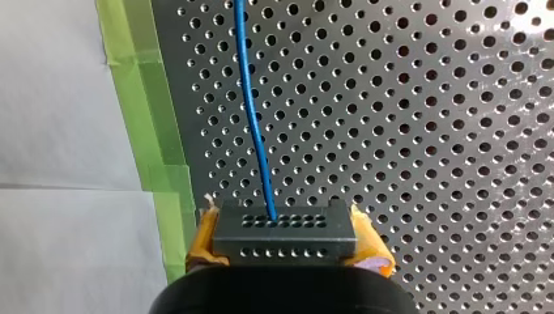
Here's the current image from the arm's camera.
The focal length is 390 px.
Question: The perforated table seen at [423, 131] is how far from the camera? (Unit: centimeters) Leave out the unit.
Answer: 31.6

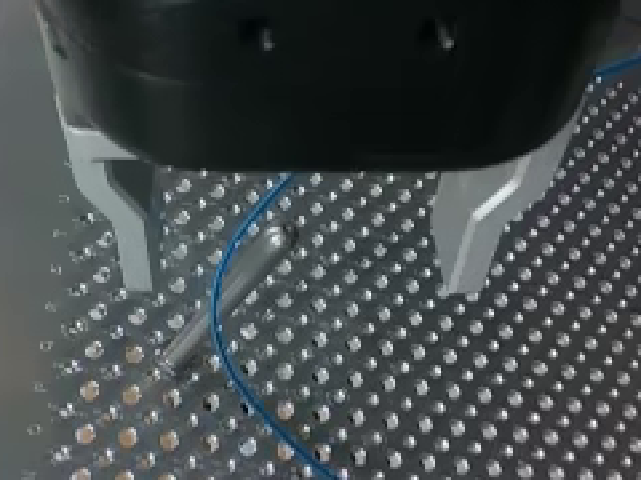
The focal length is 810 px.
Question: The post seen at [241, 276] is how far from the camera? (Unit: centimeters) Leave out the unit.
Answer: 29.9

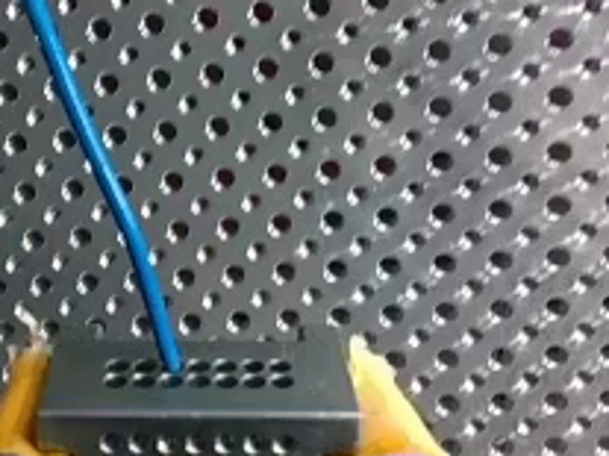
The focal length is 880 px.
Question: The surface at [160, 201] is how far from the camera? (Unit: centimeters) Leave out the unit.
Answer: 34.1

